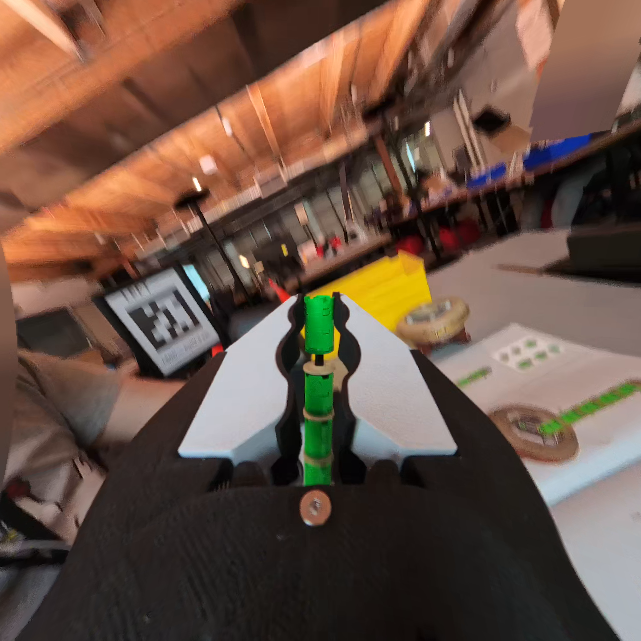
> From this vantage point, how far off is the open booklet at (520, 399)?
(A) 0.4 ft
(B) 0.8 ft
B
> Estimate depth: the spot at (403, 68).
(A) 4.0 ft
(B) 16.3 ft
(C) 32.7 ft
(D) 8.1 ft
B
> Please tell me the depth of the spot at (316, 264) as seen from the camera.
(A) 10.7 ft
(B) 6.7 ft
B
> dist the spot at (331, 397) to the open booklet at (520, 399)?
(A) 0.3 ft
(B) 0.4 ft
(C) 0.7 ft
C
> So how far away from us is the spot at (612, 173) in this picture?
(A) 9.2 ft
(B) 3.3 ft
(C) 5.5 ft
(D) 15.2 ft
C
> Estimate the camera's range to the spot at (589, 192).
(A) 7.0 ft
(B) 12.3 ft
(C) 3.9 ft
A
